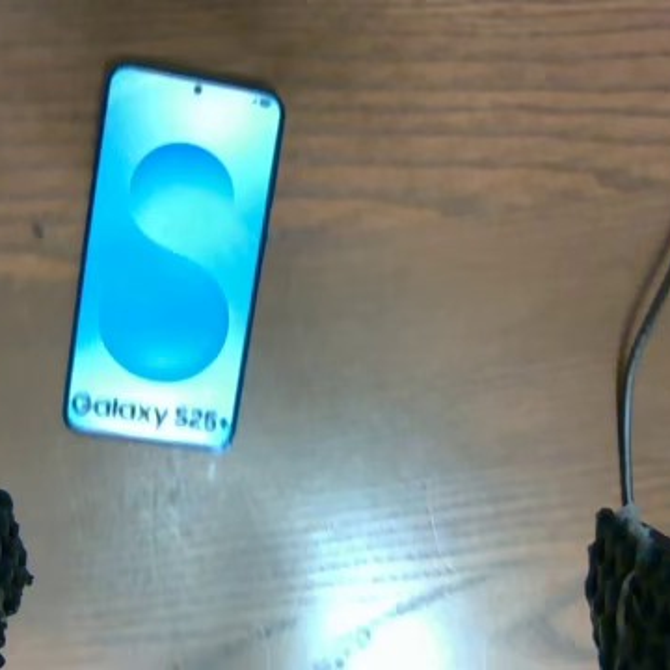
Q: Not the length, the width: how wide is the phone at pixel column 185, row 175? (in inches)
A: 2.9 inches
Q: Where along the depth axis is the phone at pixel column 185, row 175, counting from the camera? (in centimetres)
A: 25.2 centimetres
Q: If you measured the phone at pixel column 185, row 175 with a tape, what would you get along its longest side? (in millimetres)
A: 154 millimetres
